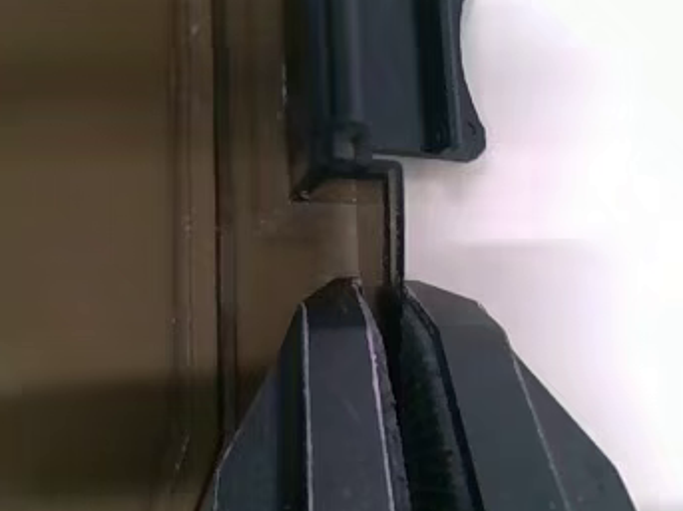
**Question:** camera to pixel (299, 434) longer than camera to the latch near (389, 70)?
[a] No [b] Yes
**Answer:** [a]

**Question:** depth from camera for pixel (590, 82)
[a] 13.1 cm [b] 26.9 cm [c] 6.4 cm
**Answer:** [a]

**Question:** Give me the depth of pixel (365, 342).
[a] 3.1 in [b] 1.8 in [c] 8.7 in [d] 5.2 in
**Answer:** [a]

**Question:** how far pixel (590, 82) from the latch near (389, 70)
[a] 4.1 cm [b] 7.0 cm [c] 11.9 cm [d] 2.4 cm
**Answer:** [a]

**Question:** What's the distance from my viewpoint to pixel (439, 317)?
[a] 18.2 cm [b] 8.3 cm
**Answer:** [b]

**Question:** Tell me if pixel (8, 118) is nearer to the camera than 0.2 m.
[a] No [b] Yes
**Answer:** [b]

